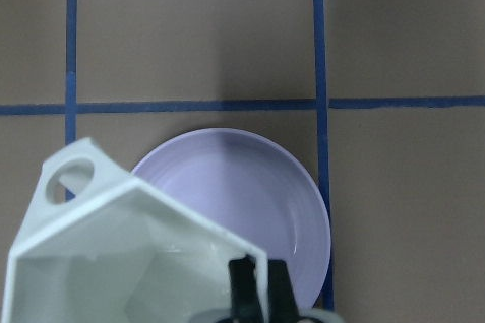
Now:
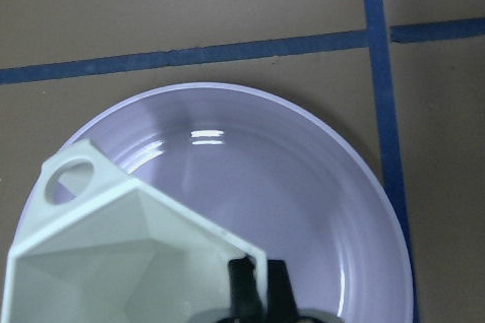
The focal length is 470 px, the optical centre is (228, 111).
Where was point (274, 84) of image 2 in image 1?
[261, 127]
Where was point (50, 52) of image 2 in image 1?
[120, 94]
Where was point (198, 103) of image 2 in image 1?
[221, 138]
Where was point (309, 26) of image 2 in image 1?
[283, 94]
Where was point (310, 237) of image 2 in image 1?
[278, 214]
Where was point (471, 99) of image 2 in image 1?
[366, 143]
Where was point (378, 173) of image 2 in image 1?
[316, 180]
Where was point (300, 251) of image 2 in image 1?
[272, 222]
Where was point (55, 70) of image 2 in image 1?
[123, 107]
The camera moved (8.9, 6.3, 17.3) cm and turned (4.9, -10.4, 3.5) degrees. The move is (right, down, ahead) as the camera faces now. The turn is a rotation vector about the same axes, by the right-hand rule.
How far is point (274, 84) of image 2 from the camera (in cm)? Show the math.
Match in image 1: (261, 127)
Lens distortion: small
Without the rotation = (261, 127) rotated by (-4.9, 10.4, -3.5) degrees = (352, 164)
Shift in y = 164 - 84 = 80 px
Pixels from centre = 164 - 111 = 53 px
Depth = (focal length * move down - pixels from centre * move ahead) / shift = (470 * 6.3 - 53 * 17.3) / 80 = (2961 - 916.9) / 80 = 2044.1 / 80 = 25.6 cm
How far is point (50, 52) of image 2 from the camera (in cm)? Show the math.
Match in image 1: (120, 94)
Lens distortion: small
Without the rotation = (120, 94) rotated by (-4.9, 10.4, -3.5) degrees = (207, 138)
Shift in x = 207 - 50 = 157 px
Pixels from centre = 207 - 228 = -21 px
Depth = (focal length * move right - pixels from centre * move ahead) / shift = (470 * 8.9 - (-21) * 17.3) / 157 = (4183 - (-363.3)) / 157 = 4546.3 / 157 = 29.0 cm
